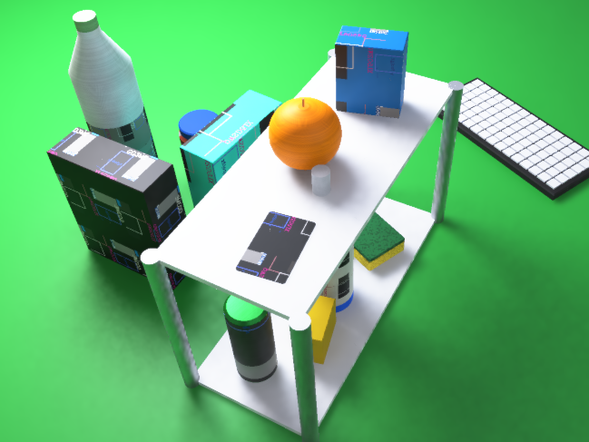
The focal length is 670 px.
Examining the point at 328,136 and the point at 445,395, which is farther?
the point at 445,395

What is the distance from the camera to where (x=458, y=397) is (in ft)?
2.723

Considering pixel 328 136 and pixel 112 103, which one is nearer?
pixel 328 136

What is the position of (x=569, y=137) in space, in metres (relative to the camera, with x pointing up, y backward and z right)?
(0.142, -1.127, 0.468)

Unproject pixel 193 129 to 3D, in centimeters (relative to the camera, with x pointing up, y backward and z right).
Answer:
(14.4, -105.9, -15.8)

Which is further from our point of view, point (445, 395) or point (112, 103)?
point (112, 103)

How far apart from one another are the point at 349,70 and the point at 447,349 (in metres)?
0.383

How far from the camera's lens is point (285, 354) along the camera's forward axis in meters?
0.879

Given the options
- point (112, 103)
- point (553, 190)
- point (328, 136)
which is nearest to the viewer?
point (328, 136)

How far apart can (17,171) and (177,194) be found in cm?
42.5

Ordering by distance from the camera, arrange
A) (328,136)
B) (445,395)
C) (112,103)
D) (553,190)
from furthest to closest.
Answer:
(553,190), (112,103), (445,395), (328,136)

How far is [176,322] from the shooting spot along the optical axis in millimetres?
760

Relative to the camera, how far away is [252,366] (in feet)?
2.691

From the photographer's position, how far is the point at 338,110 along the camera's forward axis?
0.829 metres

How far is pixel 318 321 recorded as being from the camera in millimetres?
845

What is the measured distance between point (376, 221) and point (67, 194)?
0.441 meters

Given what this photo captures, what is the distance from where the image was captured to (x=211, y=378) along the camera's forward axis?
0.861 metres

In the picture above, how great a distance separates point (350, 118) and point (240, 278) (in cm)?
27.1

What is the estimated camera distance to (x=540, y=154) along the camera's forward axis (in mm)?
1097

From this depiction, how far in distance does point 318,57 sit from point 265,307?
32.73 inches

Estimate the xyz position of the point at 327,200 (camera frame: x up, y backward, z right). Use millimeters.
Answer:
(23, -727, 35)

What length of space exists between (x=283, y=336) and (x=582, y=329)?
39.9 cm

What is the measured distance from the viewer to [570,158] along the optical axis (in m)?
1.090
